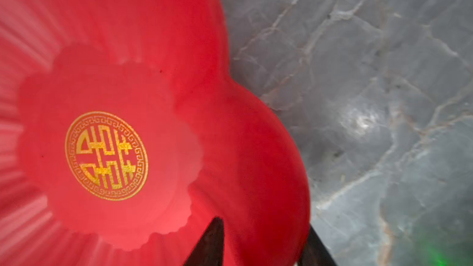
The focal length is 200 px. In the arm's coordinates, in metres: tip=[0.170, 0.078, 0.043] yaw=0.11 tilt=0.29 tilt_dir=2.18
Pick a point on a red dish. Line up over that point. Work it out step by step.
Red dish: at (130, 145)
Where the gripper would land: (267, 182)
Offset right in the picture: about -0.090 m
Offset up in the picture: about 0.020 m
Picture right, in the arm's axes = (cos(yaw), sin(yaw)) = (cos(0.11), sin(0.11)) = (0.994, 0.110)
Picture up, in the arm's axes = (-sin(yaw), cos(yaw)) = (-0.110, 0.994)
Move = offset right * picture right + offset up * picture up = -0.090 * (0.994, 0.110) + 0.020 * (-0.110, 0.994) = (-0.092, 0.010) m
Target = tip + move = (0.170, 0.078) + (-0.092, 0.010) = (0.078, 0.088) m
Distance to move = sqrt((-0.092)^2 + 0.010^2) = 0.093 m
Lined up before moving (within 0.02 m)? 0.093 >= 0.02, so no
